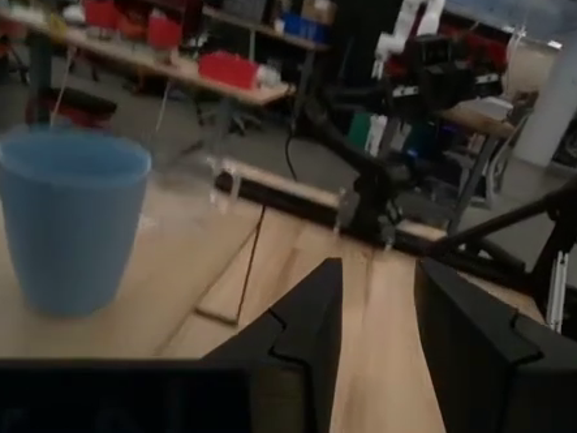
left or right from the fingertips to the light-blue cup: left
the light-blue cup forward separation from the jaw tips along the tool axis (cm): 11.9
